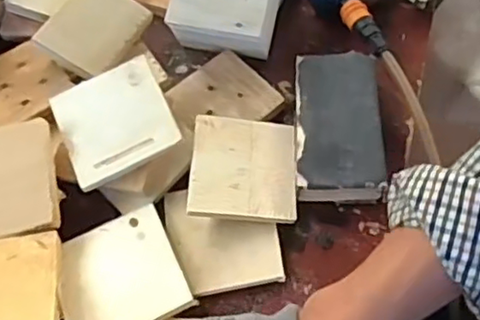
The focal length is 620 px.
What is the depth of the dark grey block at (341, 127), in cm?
56.4
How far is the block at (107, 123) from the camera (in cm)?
52.9
